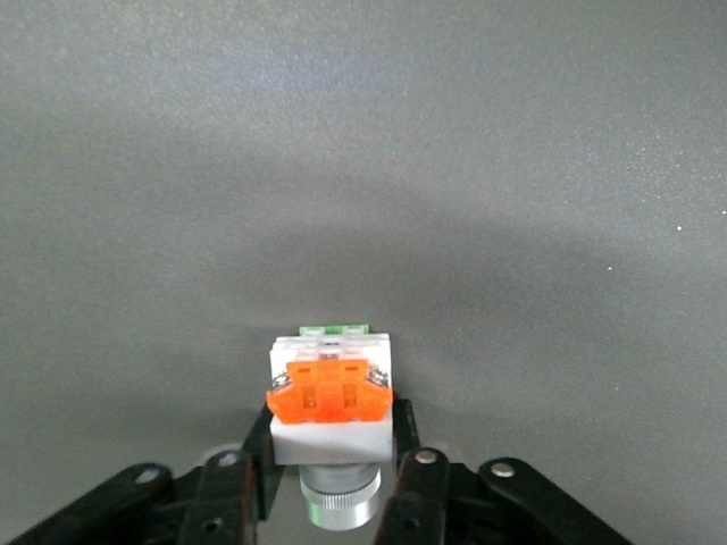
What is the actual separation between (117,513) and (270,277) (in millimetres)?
77

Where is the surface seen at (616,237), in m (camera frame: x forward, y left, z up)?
(0.144, -0.082, 0.013)

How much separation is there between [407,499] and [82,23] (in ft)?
0.52

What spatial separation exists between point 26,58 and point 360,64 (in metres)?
0.10

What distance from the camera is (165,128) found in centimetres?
13.7

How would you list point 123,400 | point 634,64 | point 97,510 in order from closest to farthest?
point 97,510
point 634,64
point 123,400

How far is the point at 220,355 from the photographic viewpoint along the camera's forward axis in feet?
0.51

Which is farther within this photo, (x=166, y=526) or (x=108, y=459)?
(x=108, y=459)

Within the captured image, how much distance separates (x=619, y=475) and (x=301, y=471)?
12.1 cm

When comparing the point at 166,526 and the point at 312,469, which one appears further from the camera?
the point at 312,469

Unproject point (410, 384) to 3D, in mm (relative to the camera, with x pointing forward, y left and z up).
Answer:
(158, -16, -38)

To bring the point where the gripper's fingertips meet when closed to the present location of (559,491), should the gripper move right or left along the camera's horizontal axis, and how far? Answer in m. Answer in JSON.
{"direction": "right", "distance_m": 0.055}

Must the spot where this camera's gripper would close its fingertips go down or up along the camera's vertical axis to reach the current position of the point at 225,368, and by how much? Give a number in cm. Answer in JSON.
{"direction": "up", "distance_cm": 3.0}

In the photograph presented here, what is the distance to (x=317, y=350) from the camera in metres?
0.14

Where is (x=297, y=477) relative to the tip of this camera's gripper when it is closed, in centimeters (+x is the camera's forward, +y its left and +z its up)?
(0.5, 1.7, -1.5)

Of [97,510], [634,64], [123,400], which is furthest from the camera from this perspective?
[123,400]

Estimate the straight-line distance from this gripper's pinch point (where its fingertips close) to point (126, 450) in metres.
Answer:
0.08

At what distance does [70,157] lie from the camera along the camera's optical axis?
13.9 centimetres

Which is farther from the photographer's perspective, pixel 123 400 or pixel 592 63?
pixel 123 400

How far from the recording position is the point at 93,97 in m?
0.13

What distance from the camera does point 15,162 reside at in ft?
0.46

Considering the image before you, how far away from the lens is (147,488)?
0.342 feet

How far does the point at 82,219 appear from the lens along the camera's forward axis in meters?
0.14

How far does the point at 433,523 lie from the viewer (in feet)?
0.28

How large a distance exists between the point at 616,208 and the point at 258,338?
127mm

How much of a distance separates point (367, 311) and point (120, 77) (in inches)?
4.17

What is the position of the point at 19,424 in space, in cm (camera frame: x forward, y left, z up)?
(16.4, 13.0, -5.5)
